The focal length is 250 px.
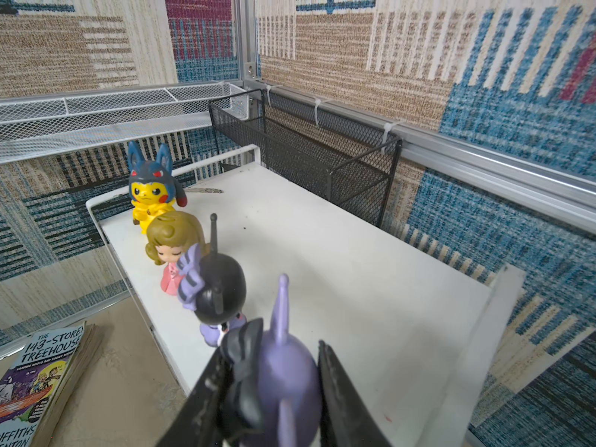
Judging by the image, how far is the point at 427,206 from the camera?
0.384m

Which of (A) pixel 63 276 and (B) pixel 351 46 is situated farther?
(A) pixel 63 276

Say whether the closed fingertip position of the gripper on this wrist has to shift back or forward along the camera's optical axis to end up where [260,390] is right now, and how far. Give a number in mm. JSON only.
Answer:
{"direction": "back", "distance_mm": 22}

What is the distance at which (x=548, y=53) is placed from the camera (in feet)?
0.793

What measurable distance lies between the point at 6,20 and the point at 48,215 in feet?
0.970

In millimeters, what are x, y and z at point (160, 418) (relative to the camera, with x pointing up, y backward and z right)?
(-297, -391, -224)

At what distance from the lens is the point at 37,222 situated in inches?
17.17

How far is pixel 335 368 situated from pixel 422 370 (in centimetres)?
9.7

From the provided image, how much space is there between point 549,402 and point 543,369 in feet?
0.144

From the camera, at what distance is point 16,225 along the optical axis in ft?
1.372

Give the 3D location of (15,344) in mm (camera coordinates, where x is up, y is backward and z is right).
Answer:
(-246, -489, -614)

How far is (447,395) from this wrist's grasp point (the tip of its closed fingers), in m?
0.084

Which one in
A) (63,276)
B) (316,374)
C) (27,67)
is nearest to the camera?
(316,374)

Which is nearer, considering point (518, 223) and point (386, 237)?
point (386, 237)

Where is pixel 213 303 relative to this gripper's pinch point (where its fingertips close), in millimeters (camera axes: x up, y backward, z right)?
(14, -23, -30)

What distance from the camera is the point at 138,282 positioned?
0.182 m

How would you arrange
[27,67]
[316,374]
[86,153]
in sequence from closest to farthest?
[316,374], [27,67], [86,153]

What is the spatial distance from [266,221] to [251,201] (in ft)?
0.118

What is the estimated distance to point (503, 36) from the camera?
0.257 metres

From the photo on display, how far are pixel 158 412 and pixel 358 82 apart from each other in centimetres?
58.5

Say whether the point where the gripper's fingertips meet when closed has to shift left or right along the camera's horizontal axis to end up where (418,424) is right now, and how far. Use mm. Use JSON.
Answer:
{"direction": "right", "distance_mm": 69}

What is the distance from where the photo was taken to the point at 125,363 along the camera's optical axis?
448 mm

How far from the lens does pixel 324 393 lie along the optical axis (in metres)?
0.079

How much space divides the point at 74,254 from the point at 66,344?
0.174m

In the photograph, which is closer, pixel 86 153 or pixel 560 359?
pixel 560 359

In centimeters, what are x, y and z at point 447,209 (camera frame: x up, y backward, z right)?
(1.8, -36.5, 20.1)

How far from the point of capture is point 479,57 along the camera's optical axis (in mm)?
275
